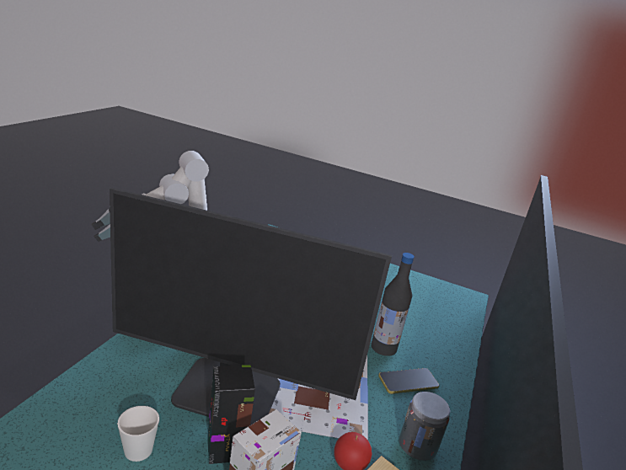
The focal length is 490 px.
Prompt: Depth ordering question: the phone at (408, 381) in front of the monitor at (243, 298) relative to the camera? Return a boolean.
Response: false

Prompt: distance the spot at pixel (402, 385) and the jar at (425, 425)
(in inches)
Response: 9.5 inches

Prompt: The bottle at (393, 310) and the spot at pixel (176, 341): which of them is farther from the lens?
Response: the bottle at (393, 310)

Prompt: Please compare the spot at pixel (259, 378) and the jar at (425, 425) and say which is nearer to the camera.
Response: the jar at (425, 425)

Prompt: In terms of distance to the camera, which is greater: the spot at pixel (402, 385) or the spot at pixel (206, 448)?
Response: the spot at pixel (402, 385)

